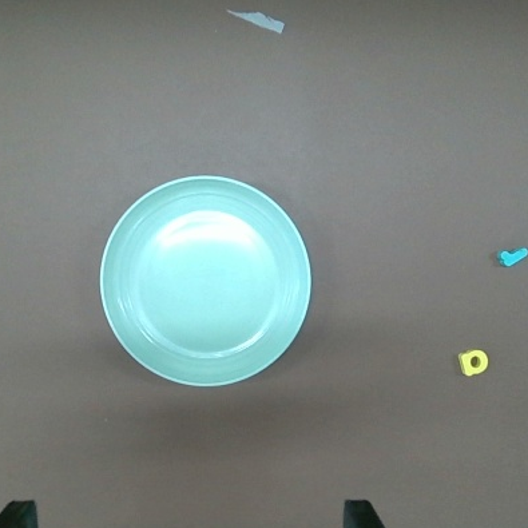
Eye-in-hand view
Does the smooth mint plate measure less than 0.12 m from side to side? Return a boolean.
False
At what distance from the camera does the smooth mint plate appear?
It's roughly 0.503 m from the lens.
